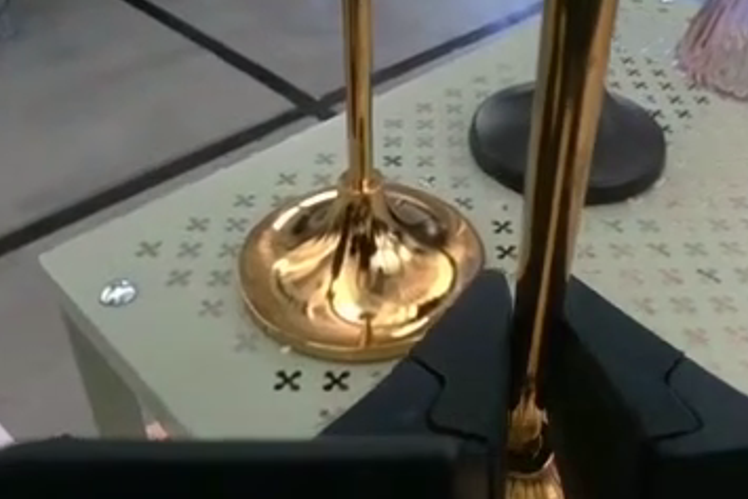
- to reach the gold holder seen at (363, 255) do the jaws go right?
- no
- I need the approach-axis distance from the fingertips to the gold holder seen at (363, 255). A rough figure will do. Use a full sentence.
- The axial distance from the jaws to the gold holder seen at (363, 255) is 6 centimetres.
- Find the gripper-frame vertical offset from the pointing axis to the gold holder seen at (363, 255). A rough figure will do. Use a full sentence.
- The gripper's vertical error to the gold holder seen at (363, 255), expressed in its own frame, is 2 centimetres down.
